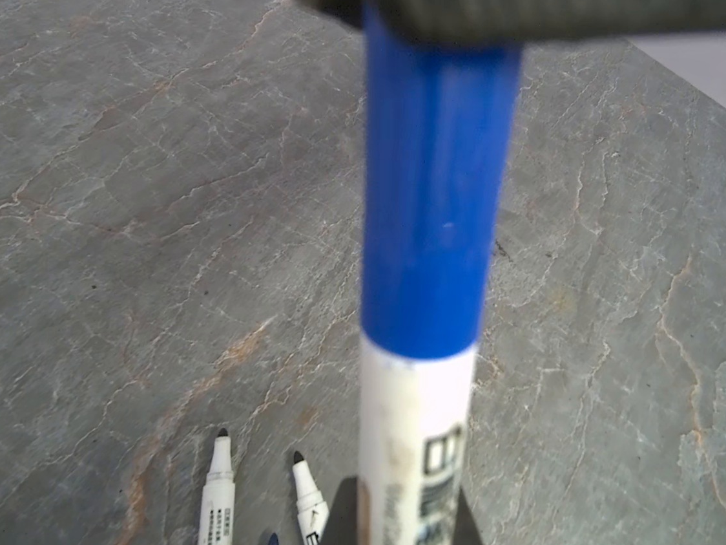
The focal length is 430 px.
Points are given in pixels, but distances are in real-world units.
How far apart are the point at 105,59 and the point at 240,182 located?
15.3 cm

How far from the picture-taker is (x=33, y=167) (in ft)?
0.928

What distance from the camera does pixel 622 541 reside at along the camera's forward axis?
22.0cm

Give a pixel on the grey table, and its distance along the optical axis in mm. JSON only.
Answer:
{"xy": [28, 207], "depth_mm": 269}

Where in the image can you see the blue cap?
[433,192]

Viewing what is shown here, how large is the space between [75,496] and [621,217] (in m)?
0.379

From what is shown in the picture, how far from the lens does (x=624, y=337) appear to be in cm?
27.9

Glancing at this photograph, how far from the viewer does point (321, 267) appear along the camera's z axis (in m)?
0.275

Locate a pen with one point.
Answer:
(414, 421)

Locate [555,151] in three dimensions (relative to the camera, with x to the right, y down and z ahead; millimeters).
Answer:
(165, -97, 360)

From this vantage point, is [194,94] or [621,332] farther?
[194,94]

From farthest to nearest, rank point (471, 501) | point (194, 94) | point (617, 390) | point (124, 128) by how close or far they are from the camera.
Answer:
1. point (194, 94)
2. point (124, 128)
3. point (617, 390)
4. point (471, 501)

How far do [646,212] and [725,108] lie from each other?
0.218m

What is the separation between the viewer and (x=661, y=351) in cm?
27.8

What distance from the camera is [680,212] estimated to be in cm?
34.6

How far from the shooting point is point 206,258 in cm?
26.7

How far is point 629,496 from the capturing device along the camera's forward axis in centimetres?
23.1

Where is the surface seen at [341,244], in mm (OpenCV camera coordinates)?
(-13, -18, 285)

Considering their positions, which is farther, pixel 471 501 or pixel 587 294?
pixel 587 294

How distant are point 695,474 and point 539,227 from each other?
0.548ft
